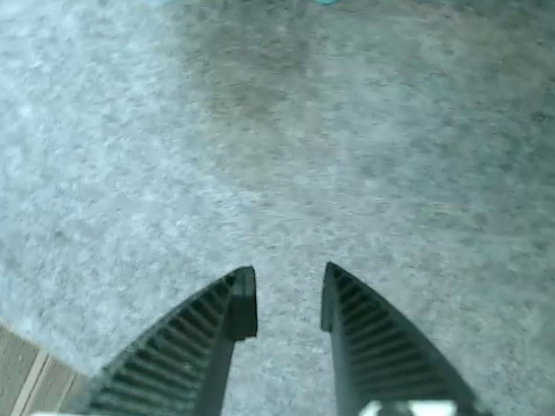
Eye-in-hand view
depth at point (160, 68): 26.5 centimetres
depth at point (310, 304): 26.6 centimetres
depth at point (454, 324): 25.2 centimetres
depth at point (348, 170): 25.3 centimetres
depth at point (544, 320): 24.3 centimetres
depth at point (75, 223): 28.7 centimetres
